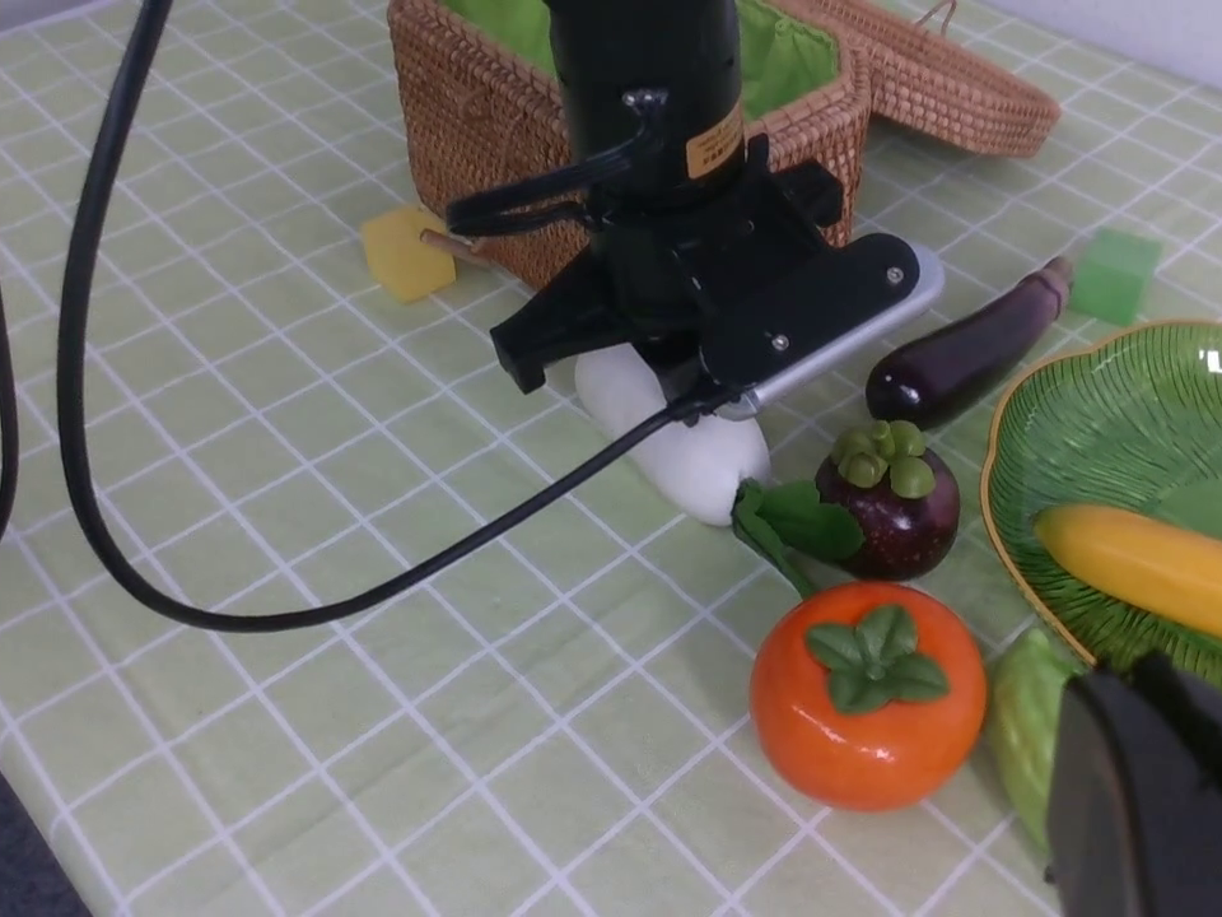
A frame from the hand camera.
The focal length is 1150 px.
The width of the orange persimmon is 8.4cm.
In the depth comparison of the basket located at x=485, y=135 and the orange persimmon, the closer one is the orange persimmon.
